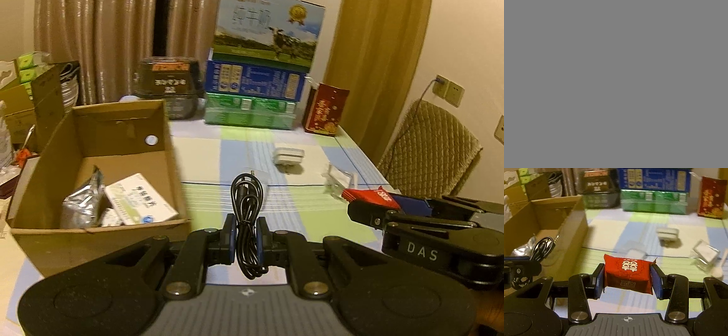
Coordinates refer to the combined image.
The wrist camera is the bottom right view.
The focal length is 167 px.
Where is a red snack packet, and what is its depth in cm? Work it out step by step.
Location: (628, 272)
Edge pixels: (626, 289), (630, 258)
Size in the image = sqrt((630 - 626)^2 + (289 - 258)^2) = 31 px
True size: about 2.6 cm
Distance = focal length * true size / size in the image = 167 * 2.6 / 31 = 14.0 cm
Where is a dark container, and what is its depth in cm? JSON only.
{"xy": [598, 189], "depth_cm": 66.4}
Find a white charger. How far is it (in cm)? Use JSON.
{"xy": [667, 234], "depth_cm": 45.5}
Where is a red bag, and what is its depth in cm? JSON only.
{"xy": [711, 196], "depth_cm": 54.5}
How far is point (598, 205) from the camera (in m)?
0.715
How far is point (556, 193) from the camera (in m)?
1.574
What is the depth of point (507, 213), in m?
1.019
